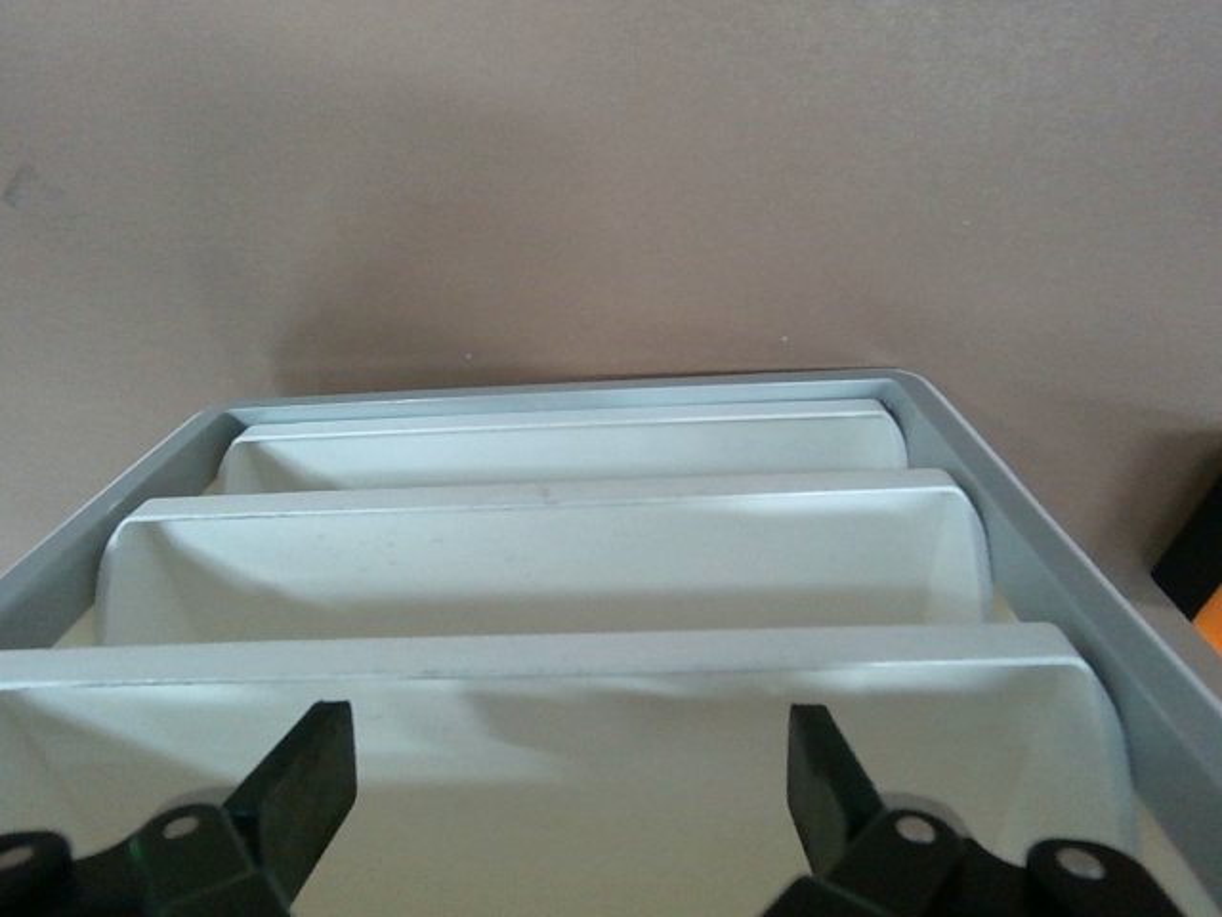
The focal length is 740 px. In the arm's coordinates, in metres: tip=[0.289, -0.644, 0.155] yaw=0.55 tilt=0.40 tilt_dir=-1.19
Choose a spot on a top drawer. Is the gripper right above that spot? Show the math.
Top drawer: pixel (556, 698)
Where the gripper would land: (571, 739)
Error right in the picture: about -0.002 m
Error up in the picture: about 0.012 m
Picture right, in the arm's axes = (cos(yaw), sin(yaw)) = (cos(0.55), sin(0.55)) = (0.853, 0.523)
Picture up, in the arm's axes = (-sin(yaw), cos(yaw)) = (-0.523, 0.853)
Move = error right * picture right + error up * picture up = -0.002 * (0.853, 0.523) + 0.012 * (-0.523, 0.853) = (-0.008, 0.009) m
Target = tip + move = (0.289, -0.644) + (-0.008, 0.009) = (0.281, -0.635) m
Length of the move = sqrt((-0.008)^2 + 0.009^2) = 0.012 m
Lined up (within 0.02 m)? 0.012 < 0.02, so yes
